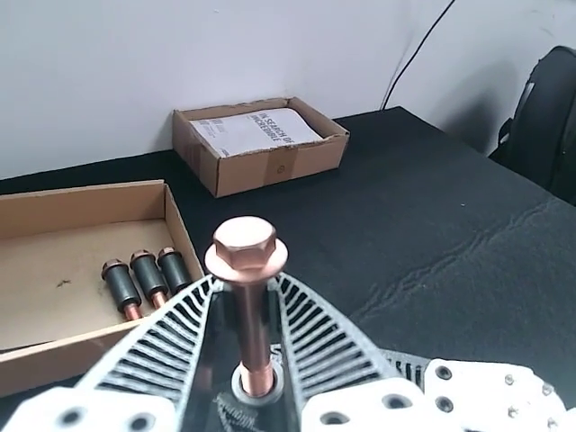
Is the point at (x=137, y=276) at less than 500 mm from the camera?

yes

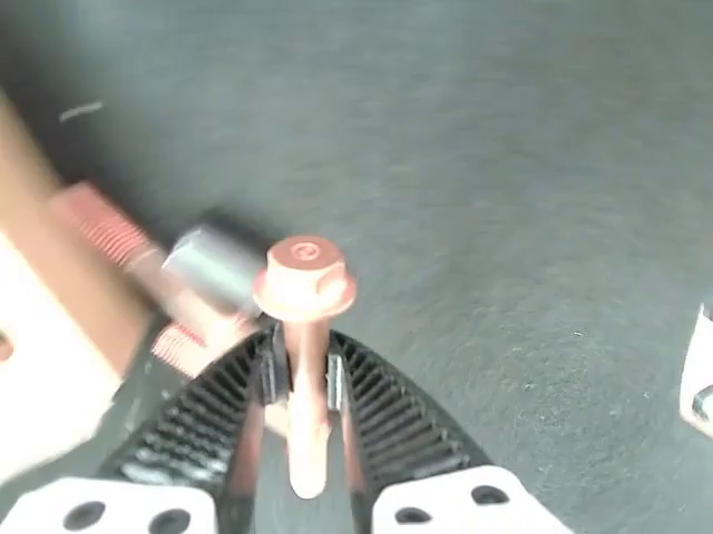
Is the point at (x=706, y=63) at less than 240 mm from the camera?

yes

